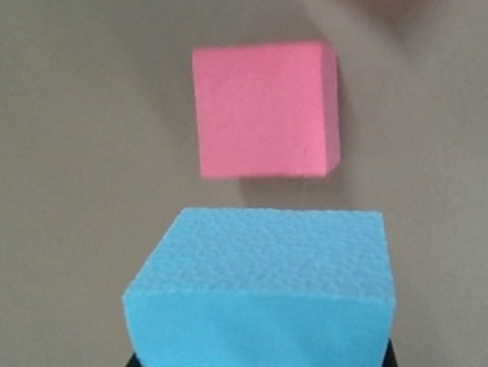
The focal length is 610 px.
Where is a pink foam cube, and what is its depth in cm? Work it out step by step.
Position in the image: (265, 98)
Edges: (263, 45), (269, 175)
Span in the image = sqrt((269 - 263)**2 + (175 - 45)**2) = 130 px
Real span ~ 5.9 cm
Depth = focal length * real span / span in the image = 610 * 5.9 / 130 = 27.7 cm
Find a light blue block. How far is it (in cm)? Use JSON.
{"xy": [258, 311], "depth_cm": 13.2}
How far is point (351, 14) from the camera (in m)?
0.322
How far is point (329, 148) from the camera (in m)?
0.285
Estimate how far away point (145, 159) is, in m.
0.351
